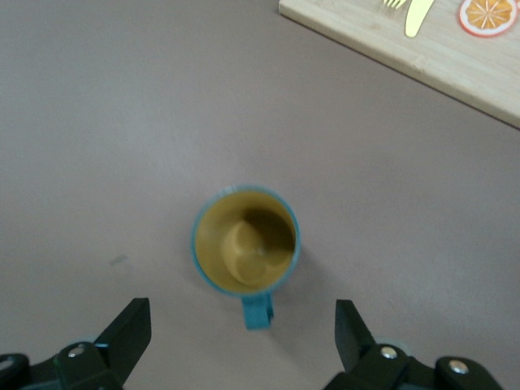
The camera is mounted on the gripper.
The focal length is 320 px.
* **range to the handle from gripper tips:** 68 millimetres
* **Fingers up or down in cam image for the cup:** up
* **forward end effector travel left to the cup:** 167 millimetres
